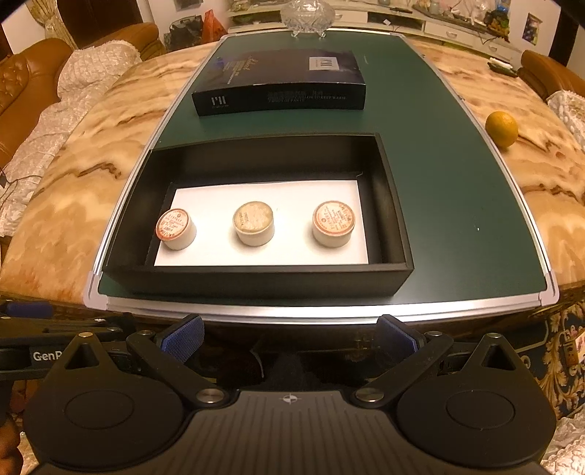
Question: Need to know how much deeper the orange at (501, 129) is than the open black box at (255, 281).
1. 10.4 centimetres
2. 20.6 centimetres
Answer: 1

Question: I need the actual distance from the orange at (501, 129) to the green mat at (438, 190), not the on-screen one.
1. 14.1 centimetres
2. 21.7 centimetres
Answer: 2

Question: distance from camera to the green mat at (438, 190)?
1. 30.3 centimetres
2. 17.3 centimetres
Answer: 1

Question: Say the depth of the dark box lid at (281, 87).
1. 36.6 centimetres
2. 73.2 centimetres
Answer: 1

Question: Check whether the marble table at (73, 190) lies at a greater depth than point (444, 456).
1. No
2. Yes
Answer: 2

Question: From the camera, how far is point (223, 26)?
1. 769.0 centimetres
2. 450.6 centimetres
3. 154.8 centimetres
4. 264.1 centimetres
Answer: 3

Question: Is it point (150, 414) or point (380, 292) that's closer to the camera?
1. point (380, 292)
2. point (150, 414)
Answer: 2

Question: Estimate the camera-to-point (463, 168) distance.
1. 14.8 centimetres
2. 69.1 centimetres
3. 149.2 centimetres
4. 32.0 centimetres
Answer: 4

